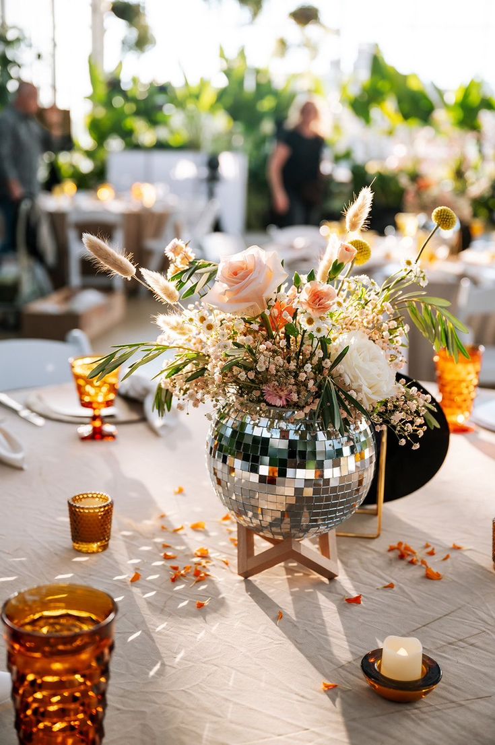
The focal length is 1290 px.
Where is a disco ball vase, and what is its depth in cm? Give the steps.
Location: (288, 471)
Opposite edges: (206, 455), (368, 486)
Apparent span = sqrt((368 - 206)^2 + (486 - 455)^2) = 165 px
True span ≈ 19.0 cm
Distance from the camera = focal length * true span / apparent span = 1290 * 19.0 / 165 = 148.5 cm
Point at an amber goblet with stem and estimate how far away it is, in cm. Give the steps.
Location: (94, 397)
Opposite edges: (89, 357), (101, 438)
Apparent span = sqrt((101 - 89)^2 + (438 - 357)^2) = 82 px
True span ≈ 12.9 cm
Distance from the camera = focal length * true span / apparent span = 1290 * 12.9 / 82 = 202.9 cm
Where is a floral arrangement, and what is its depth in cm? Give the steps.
Location: (291, 330)
Opposite edges: (101, 360), (461, 345)
Apparent span = sqrt((461 - 101)^2 + (360 - 345)^2) = 360 px
True span ≈ 41.4 cm
Distance from the camera = focal length * true span / apparent span = 1290 * 41.4 / 360 = 148.3 cm
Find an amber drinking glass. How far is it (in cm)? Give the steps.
Location: (458, 386)
Opposite edges: (457, 432), (467, 346)
Apparent span = sqrt((467 - 457)^2 + (432 - 346)^2) = 87 px
True span ≈ 13.9 cm
Distance from the camera = focal length * true span / apparent span = 1290 * 13.9 / 87 = 206.1 cm
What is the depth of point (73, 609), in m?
1.250
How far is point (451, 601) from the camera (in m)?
1.523
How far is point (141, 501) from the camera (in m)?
1.790
